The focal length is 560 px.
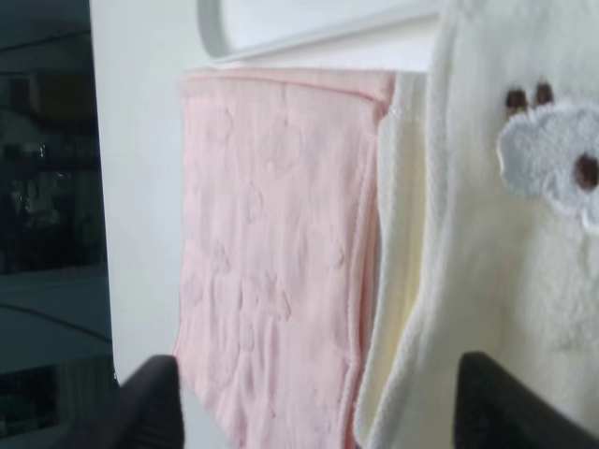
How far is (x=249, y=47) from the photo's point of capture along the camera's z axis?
0.33 m

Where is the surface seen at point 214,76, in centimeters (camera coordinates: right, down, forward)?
(-5.4, -9.9, 36.6)

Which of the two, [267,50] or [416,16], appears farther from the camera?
[267,50]

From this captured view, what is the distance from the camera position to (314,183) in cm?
28.1

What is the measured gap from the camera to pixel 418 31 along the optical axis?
20.9 centimetres

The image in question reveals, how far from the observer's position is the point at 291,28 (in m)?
0.29

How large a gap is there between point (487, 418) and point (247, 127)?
0.26m

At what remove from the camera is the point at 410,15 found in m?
0.21

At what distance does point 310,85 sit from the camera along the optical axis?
277mm

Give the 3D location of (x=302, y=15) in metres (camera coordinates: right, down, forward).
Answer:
(0.002, -0.104, 0.277)

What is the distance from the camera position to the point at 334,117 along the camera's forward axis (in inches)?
10.27

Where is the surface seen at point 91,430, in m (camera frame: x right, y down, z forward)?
(-0.032, 0.031, 0.088)

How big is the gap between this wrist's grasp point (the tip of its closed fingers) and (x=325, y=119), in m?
0.17

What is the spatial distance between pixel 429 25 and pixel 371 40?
3.6cm

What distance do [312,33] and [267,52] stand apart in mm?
44

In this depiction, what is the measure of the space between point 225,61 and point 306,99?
90mm

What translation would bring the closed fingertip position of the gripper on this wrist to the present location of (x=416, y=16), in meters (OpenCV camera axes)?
(0.038, -0.109, 0.089)

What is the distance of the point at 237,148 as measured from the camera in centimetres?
34.6

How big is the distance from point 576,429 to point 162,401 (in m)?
0.07

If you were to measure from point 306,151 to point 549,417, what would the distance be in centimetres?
21.1

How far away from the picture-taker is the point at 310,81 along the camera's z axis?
0.907 ft
